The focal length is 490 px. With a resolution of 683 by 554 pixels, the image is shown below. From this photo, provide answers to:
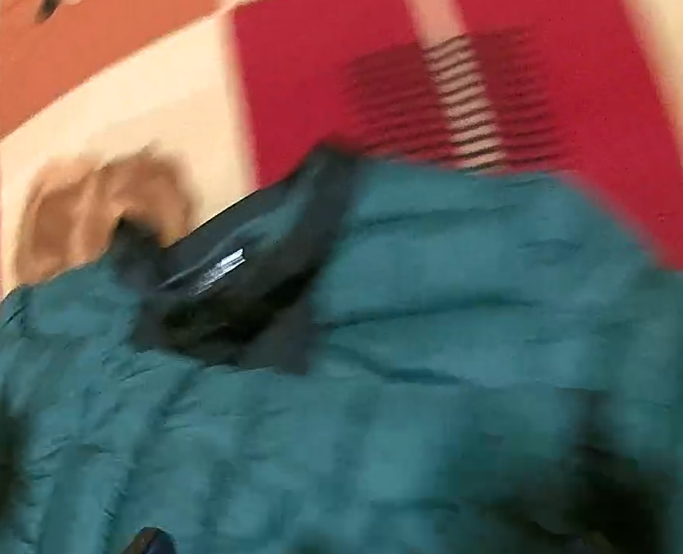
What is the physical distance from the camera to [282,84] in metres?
0.30

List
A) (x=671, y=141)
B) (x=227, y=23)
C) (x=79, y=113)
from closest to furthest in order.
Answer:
(x=671, y=141), (x=227, y=23), (x=79, y=113)

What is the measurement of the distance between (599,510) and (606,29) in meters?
0.27

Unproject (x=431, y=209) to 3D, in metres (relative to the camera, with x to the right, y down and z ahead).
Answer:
(0.044, -0.035, 0.244)

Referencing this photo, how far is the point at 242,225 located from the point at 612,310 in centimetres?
20.1

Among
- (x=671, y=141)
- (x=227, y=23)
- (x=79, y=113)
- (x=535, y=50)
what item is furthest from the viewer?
(x=79, y=113)

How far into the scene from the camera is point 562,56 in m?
0.25

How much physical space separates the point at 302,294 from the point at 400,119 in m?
0.12

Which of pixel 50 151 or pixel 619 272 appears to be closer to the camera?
pixel 619 272

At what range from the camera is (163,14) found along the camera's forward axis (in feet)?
1.06

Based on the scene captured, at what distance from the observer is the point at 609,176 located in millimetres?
248

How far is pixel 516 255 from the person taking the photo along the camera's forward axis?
22.3cm

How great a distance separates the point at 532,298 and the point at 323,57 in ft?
0.64

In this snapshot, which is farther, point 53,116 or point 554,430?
point 53,116

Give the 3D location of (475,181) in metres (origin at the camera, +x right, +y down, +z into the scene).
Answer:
(0.067, -0.052, 0.247)

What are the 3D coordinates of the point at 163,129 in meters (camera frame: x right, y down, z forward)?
(-0.122, -0.109, 0.321)

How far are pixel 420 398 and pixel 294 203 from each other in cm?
12.5

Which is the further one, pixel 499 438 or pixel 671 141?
pixel 671 141

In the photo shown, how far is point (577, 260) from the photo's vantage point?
0.21 meters

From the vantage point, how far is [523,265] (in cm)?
22.1

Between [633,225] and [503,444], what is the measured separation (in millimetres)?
151

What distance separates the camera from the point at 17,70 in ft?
1.20

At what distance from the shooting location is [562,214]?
224mm
